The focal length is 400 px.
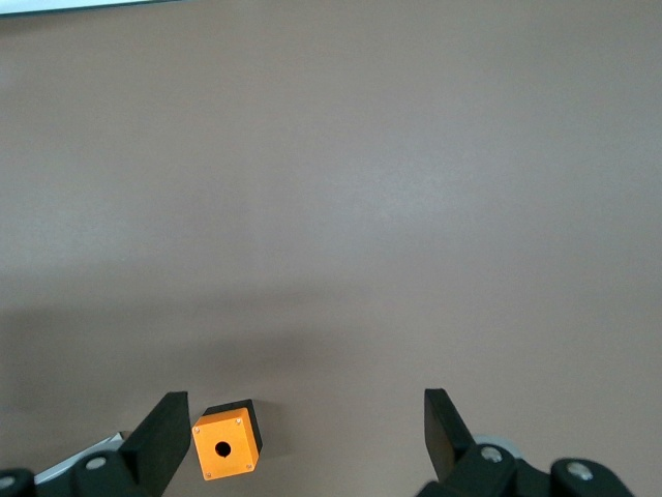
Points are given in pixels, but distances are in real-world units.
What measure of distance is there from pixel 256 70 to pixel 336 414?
52.6 cm

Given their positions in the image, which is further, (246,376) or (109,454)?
(246,376)

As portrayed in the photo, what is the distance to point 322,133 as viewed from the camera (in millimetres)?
585

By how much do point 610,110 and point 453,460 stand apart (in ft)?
2.113

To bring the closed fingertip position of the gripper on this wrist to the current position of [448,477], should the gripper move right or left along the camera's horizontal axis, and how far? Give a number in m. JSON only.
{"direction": "right", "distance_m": 0.039}

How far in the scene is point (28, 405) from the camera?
2.017 ft

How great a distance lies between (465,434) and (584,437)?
63.3cm

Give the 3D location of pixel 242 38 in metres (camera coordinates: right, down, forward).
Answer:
(-0.133, -0.309, 0.581)

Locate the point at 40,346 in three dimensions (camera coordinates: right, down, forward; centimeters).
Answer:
(-45.0, 14.8, 61.0)

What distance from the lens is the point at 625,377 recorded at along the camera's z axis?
593 mm

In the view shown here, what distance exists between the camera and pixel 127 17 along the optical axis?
58.3 centimetres

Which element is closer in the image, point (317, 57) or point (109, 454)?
point (109, 454)

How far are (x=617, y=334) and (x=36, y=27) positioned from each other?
3.192ft

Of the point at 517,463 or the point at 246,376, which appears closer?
the point at 517,463

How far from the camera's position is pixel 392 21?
575 mm

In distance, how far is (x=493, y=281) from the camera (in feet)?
1.938

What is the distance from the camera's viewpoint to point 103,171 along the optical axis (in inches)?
23.41

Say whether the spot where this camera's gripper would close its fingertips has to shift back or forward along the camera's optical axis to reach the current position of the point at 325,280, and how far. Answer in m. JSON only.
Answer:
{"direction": "forward", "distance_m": 0.432}

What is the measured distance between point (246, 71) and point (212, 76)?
51mm

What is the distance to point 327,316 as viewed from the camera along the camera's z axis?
1.964 feet

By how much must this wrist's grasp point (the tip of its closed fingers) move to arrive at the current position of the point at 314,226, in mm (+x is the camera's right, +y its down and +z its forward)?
(-17, -95, 428)

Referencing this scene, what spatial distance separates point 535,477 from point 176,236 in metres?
0.578

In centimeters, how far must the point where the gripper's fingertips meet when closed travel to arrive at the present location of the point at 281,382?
46.8

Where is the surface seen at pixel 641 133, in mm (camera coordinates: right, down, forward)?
(447, -170, 575)

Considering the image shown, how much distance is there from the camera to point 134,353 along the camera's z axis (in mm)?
607
